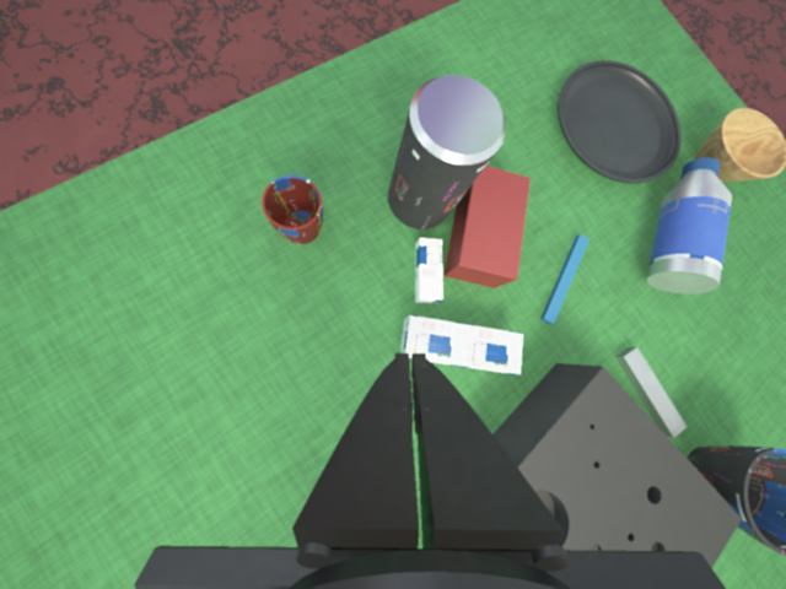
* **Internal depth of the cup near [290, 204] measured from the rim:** 5 cm
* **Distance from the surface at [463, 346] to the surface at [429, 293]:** 6 cm
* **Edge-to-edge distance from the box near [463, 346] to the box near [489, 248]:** 4 cm
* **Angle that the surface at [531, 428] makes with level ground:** 90°
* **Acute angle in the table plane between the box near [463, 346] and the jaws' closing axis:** 8°
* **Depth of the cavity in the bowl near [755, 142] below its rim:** 4 cm
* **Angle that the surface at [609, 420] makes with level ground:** 0°
